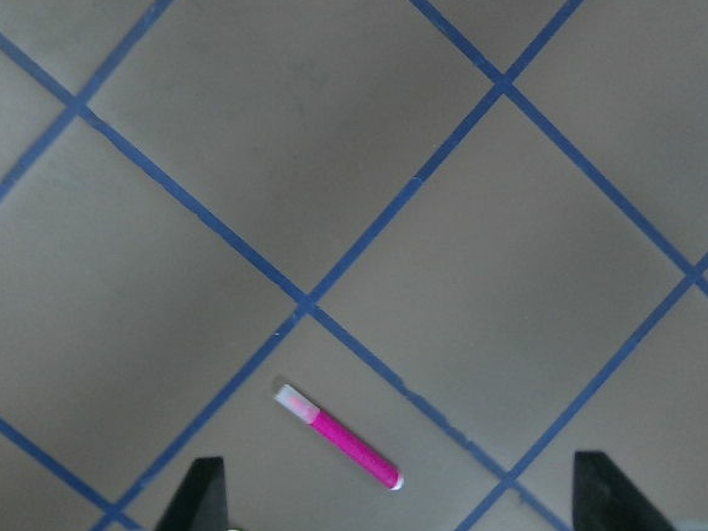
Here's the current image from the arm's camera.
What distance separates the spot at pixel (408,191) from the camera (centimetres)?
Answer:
46.8 cm
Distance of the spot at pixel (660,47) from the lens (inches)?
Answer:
18.5 in
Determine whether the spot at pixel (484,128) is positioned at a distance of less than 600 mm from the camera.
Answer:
Yep
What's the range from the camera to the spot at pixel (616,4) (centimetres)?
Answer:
46.2 cm
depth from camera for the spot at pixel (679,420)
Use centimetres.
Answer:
51.4 cm
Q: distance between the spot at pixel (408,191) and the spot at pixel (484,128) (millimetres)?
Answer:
80 mm
